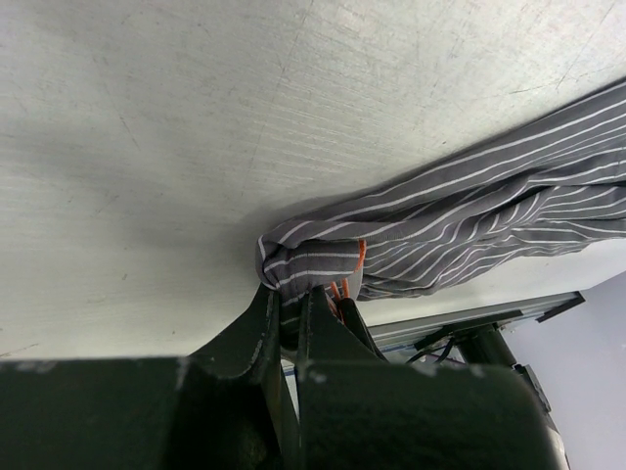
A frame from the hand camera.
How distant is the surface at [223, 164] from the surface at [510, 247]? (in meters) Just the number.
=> 0.172
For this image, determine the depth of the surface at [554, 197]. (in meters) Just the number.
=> 0.175
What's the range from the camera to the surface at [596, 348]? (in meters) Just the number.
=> 0.686
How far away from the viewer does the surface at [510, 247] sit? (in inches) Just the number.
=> 8.2
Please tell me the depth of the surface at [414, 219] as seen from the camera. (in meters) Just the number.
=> 0.144
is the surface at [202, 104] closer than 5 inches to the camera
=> Yes
